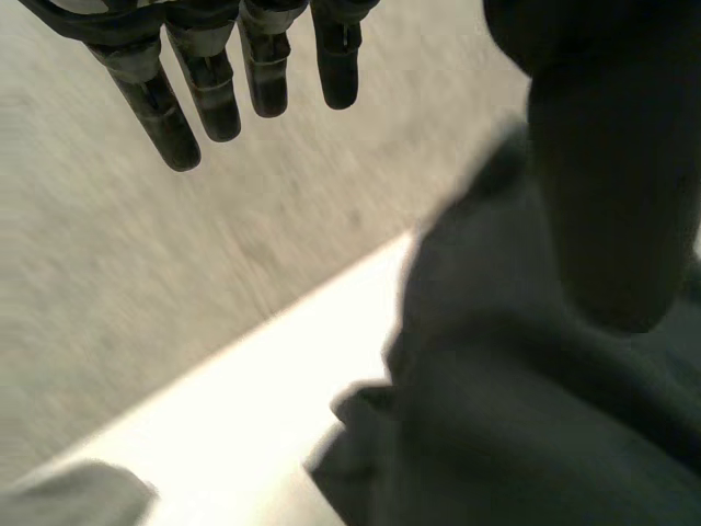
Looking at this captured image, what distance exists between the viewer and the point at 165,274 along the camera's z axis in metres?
0.601

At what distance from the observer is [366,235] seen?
0.765 m

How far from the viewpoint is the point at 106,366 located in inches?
22.44

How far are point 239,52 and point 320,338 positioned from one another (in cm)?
43.7

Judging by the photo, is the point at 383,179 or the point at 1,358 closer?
the point at 1,358

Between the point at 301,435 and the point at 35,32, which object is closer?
the point at 301,435

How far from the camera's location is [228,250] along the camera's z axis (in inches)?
25.33

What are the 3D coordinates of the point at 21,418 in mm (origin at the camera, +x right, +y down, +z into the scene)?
(-407, 187, 525)

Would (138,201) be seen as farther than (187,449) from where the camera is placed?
Yes

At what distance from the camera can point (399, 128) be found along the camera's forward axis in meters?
0.788

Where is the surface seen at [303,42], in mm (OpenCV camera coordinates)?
(-76, -360, 685)

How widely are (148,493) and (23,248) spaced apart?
34.2 centimetres

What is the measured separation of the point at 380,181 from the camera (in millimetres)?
774

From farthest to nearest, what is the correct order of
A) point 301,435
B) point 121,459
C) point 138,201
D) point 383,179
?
1. point 383,179
2. point 138,201
3. point 121,459
4. point 301,435

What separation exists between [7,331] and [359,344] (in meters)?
0.426

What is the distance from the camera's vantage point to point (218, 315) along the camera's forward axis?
25.24 inches

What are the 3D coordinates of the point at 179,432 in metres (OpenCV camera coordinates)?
(-0.189, 0.182, 0.469)

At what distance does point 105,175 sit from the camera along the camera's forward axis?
557 mm

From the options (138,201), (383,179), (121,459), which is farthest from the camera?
(383,179)

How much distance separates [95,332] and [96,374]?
0.183ft

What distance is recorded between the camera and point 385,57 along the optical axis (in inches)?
30.08

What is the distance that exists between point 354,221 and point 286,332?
0.806ft

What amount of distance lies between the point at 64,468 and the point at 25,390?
0.352 feet
